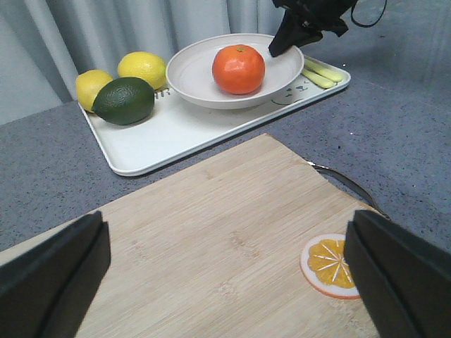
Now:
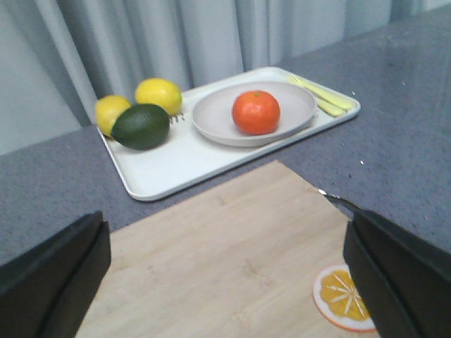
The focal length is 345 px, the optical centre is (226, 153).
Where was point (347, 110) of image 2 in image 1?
[337, 82]
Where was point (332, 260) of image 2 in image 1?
[320, 230]
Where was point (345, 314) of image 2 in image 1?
[332, 281]
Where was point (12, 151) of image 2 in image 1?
out of view
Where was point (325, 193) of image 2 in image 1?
[313, 165]
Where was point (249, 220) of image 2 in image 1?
[236, 192]
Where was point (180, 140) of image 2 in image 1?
[165, 114]
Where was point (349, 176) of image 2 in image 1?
[339, 147]
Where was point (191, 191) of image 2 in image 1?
[177, 166]
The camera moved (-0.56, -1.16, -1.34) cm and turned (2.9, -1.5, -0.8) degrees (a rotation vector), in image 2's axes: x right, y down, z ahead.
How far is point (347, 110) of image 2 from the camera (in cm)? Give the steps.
Match in image 1: (337, 82)
Lens distortion: small
Corrected for the turn = (337, 82) rotated by (-2.9, 1.5, 0.8) degrees = (347, 101)
Disparity in y = 101 - 110 = -9 px, too small to triangulate
Estimated depth ~ 53.9 cm
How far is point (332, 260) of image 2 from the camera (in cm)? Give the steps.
Match in image 1: (320, 230)
Lens distortion: small
Corrected for the turn = (320, 230) rotated by (-2.9, 1.5, 0.8) degrees = (330, 251)
Disparity in y = 251 - 260 = -9 px, too small to triangulate
Estimated depth ~ 30.7 cm
